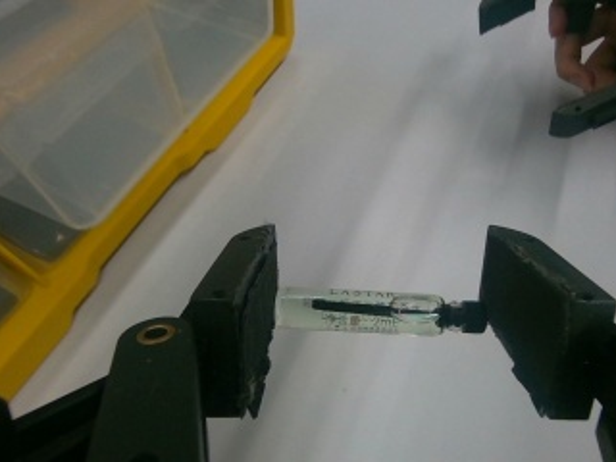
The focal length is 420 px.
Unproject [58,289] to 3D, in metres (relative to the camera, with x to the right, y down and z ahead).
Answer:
(-0.127, 0.030, 0.224)

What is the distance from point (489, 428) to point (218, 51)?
276 mm

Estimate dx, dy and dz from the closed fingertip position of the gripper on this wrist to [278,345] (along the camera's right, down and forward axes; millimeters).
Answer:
(-35, 55, 118)

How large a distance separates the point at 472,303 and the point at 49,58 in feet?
0.61

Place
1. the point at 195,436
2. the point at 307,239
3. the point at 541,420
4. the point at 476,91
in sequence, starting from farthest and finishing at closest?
the point at 476,91 > the point at 307,239 > the point at 541,420 > the point at 195,436

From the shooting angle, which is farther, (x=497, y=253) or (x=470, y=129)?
(x=470, y=129)

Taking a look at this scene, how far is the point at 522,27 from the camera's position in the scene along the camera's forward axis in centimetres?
38.2

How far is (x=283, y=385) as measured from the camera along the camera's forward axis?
8.64 inches

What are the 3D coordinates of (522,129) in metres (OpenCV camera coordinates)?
(0.169, -0.080, 0.314)

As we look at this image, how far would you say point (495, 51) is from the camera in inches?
14.33

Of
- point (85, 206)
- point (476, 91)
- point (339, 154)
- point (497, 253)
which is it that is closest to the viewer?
point (497, 253)

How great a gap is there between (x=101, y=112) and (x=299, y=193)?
0.12 m

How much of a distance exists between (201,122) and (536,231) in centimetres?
23.4

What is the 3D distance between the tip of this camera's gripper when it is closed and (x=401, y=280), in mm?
144

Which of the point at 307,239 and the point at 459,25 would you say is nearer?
the point at 307,239

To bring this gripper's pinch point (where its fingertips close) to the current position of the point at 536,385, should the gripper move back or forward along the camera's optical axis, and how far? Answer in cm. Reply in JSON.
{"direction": "back", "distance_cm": 4.0}

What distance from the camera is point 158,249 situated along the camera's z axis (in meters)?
0.26

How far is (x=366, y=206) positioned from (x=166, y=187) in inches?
5.07

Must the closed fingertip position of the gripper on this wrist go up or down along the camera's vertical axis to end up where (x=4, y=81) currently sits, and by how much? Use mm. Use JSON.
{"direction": "up", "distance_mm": 63}

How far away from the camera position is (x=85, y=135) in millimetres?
216

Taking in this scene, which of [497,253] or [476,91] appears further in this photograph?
[476,91]

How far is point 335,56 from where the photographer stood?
1.177 feet

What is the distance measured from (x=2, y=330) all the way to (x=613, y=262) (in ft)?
1.14

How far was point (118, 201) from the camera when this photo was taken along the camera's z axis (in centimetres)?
25.0

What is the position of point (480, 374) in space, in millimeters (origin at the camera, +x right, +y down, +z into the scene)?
(94, 78, 219)

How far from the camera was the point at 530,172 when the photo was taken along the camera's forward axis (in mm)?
292

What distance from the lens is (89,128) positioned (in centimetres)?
21.7
